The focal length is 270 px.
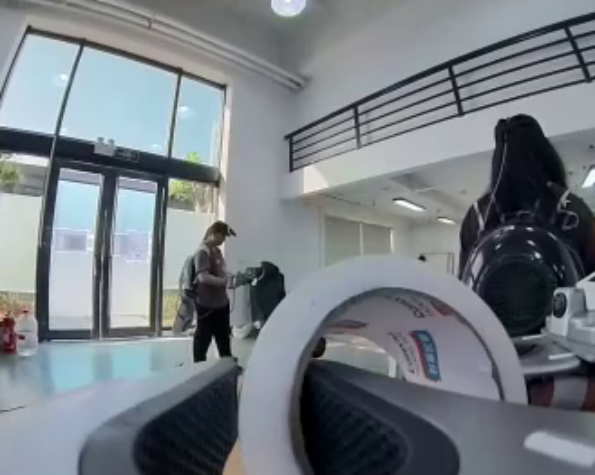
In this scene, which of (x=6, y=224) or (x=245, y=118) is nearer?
(x=6, y=224)

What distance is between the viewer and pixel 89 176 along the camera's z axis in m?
2.886

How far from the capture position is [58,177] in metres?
2.604

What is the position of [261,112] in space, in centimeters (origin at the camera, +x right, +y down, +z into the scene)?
(-60.8, -223.0, 457.7)

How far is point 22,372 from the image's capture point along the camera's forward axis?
1593 mm

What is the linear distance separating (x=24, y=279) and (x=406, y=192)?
578.4 cm

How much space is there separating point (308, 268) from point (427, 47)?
4.057m

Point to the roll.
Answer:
(272, 381)

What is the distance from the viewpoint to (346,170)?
3920 mm

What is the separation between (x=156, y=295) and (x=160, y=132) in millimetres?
2395

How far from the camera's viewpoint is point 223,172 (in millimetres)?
4115

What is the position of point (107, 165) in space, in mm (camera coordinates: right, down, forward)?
(-2494, -972, 3036)

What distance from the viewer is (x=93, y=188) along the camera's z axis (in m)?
2.926

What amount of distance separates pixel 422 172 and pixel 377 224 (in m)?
3.448

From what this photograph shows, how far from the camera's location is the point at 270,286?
239.0 centimetres

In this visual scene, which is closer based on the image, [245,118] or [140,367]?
[140,367]

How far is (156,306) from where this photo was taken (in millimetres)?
3444
